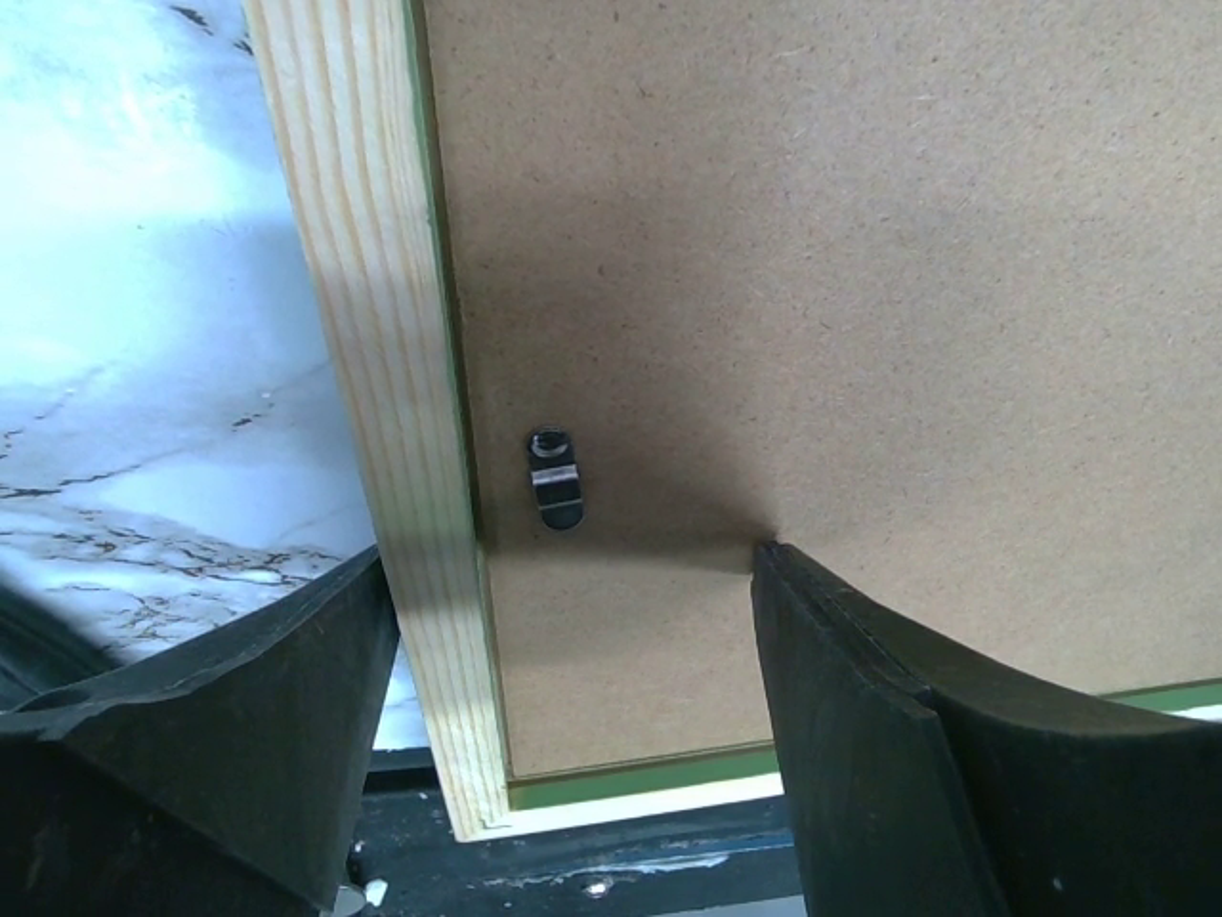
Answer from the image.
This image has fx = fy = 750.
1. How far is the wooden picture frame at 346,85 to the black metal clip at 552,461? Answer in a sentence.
A string stretched from the wooden picture frame at 346,85 to the black metal clip at 552,461 would measure 66 millimeters.
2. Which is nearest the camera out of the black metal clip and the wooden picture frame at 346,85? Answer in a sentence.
Between the black metal clip and the wooden picture frame at 346,85, the lens is nearest to the wooden picture frame.
